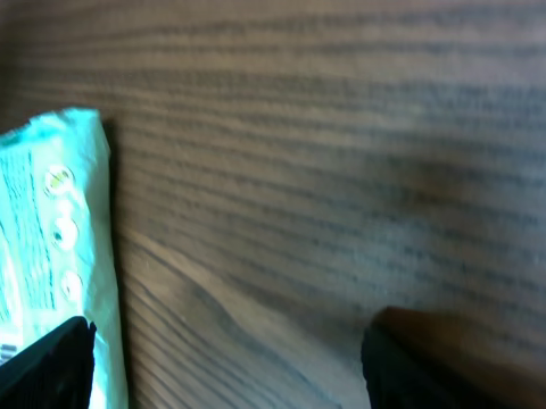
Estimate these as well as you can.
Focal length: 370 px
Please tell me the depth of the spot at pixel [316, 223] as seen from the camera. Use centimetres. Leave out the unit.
11.5
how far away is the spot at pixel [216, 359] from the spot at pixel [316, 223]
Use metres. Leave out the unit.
0.059
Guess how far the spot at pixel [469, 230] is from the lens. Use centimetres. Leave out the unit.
9.9
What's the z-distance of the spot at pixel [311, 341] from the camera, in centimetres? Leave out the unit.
11.4
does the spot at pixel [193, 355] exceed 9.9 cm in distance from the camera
yes
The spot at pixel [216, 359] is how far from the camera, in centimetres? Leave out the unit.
12.6
